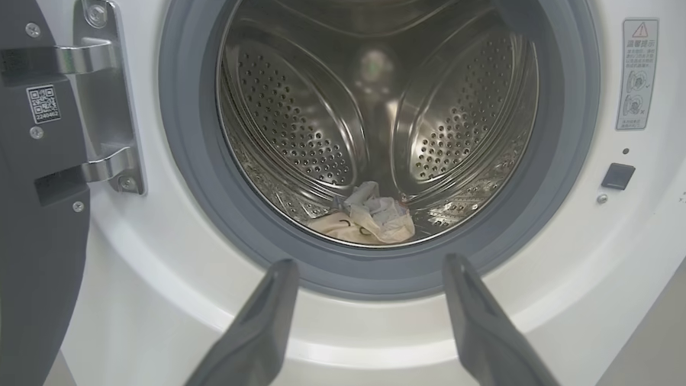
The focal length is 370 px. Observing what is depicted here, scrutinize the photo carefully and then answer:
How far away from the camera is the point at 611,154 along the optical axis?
10.91 inches

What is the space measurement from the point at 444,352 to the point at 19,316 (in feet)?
1.138

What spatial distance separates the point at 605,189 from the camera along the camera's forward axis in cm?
28.9

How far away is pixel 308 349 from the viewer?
388mm

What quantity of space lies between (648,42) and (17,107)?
1.289ft

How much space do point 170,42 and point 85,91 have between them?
0.074 meters

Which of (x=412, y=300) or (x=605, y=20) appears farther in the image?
(x=412, y=300)

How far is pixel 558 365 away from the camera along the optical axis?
357 mm

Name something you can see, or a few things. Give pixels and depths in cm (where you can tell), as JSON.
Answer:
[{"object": "door", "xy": [23, 254], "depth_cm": 23.8}, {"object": "steel drum", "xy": [289, 117]}, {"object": "steel hinge", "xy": [97, 94], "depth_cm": 28.6}]

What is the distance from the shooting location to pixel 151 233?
338mm

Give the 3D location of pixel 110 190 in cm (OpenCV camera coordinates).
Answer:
(-18.8, -0.1, 32.1)

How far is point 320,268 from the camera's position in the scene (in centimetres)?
37.9

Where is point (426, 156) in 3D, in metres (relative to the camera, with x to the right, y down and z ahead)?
(0.152, -0.066, 0.675)

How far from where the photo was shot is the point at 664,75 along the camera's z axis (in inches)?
9.61

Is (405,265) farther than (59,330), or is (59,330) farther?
(405,265)

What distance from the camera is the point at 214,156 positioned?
321 millimetres

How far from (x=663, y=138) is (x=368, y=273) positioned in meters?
0.278

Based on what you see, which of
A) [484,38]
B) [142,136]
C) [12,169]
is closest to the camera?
[12,169]
